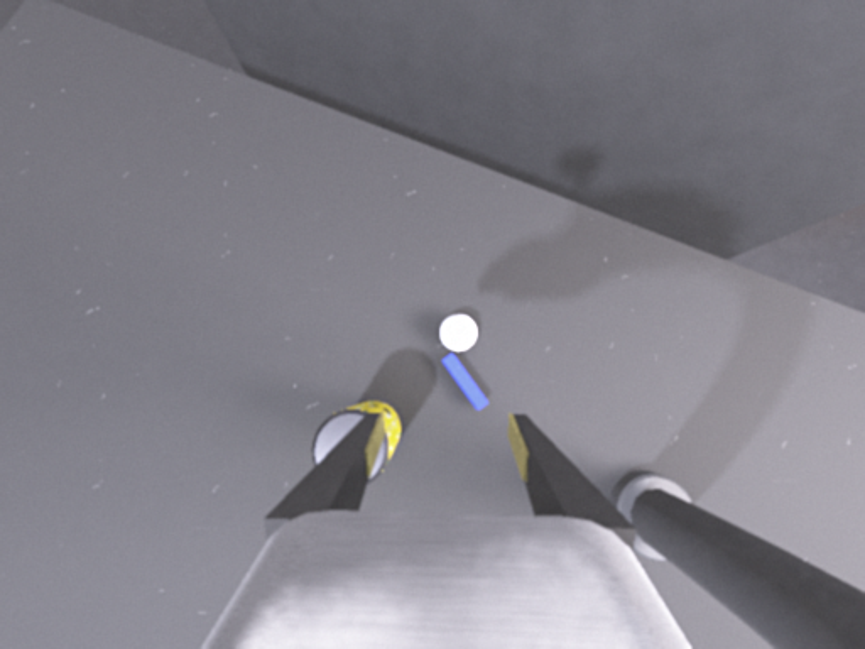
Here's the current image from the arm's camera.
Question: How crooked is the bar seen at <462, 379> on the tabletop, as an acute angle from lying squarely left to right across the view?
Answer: 54 deg

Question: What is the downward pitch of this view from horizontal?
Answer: 80 deg

